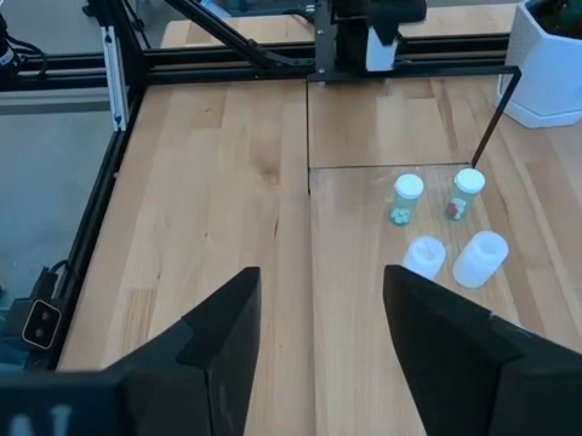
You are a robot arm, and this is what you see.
Which of these two is further from the camera: pixel 512,121, pixel 273,260?
=> My answer is pixel 512,121.
How far is pixel 177,400 from where the picture was taken? No need to be exact.
=> Approximately 5 cm.
More than 80 cm between the camera and pixel 372,254?
=> no
Camera-to-pixel 343,64 range? No need to be exact.
=> Somewhere near 63 cm.
How far is pixel 512,121 from pixel 343,64? No need to be exact.
=> I'd say 27 cm.
How far apart, point to point, are pixel 372,254 and pixel 154,78? No need to be exact.
=> They're about 49 cm apart.
